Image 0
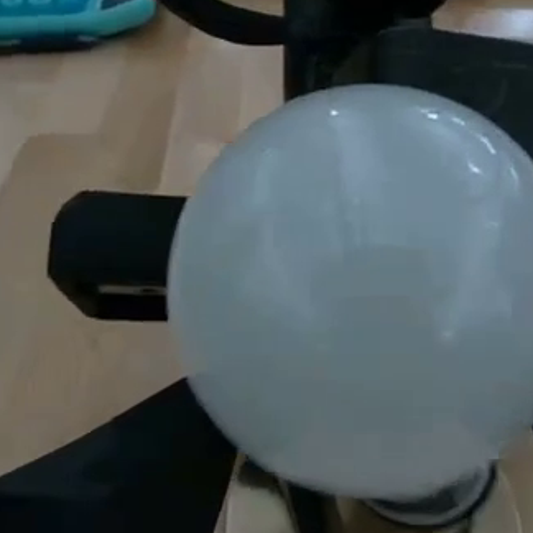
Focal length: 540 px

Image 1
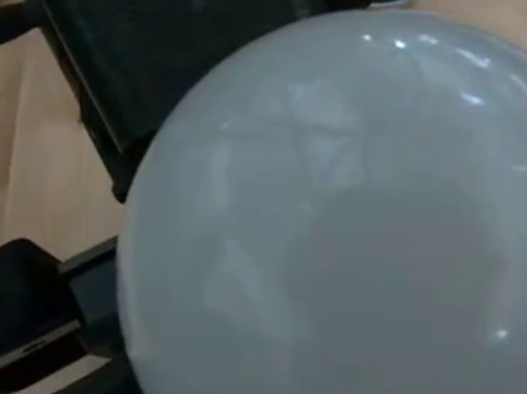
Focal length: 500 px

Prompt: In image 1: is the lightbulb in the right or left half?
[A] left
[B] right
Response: [B]

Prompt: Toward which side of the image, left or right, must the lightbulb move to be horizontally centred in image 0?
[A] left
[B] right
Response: [A]

